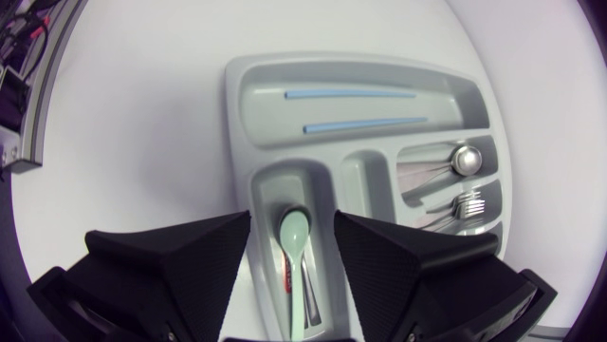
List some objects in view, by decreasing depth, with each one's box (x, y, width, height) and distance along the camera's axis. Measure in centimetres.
1. metal spoon: [397, 145, 85, 48], 23.6 cm
2. metal fork: [411, 190, 74, 39], 23.4 cm
3. blue chopstick: [303, 117, 125, 17], 20.3 cm
4. blue chopstick: [285, 89, 131, 11], 20.2 cm
5. mint green spoon: [280, 209, 29, 132], 16.5 cm
6. gray cutlery tray: [226, 52, 285, 288], 15.6 cm

